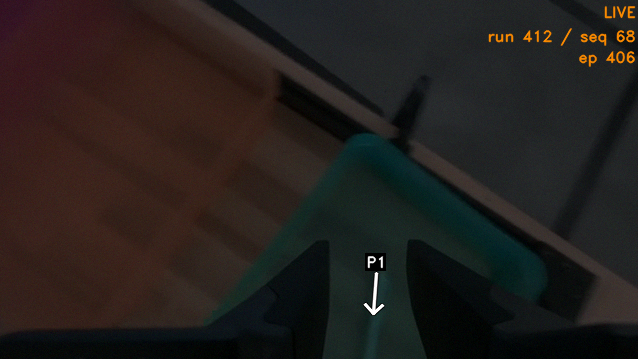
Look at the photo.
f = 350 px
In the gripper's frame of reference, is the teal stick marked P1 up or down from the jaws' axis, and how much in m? 0.152 m down.
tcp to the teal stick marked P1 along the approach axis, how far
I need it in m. Around 0.159 m.
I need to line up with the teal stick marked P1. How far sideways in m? 0.019 m right.
